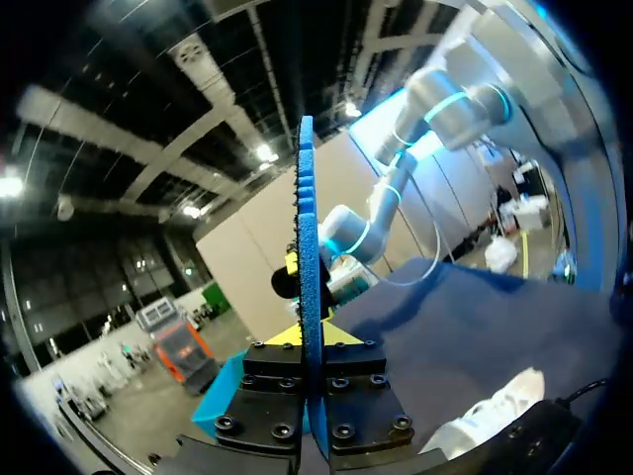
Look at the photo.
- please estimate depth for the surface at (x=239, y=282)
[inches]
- The surface at (x=239, y=282) sits about 99.1 inches away.
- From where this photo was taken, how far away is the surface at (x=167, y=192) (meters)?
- Roughly 5.876 meters.
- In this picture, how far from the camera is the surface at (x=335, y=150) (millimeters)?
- Somewhere near 2109 millimeters.
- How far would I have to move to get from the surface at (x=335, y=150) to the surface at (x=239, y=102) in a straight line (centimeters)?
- I'd say 395.1 centimeters.
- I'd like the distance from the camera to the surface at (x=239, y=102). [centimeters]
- Somewhere near 421.1 centimeters.
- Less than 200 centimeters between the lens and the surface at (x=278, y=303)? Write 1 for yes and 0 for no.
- 0
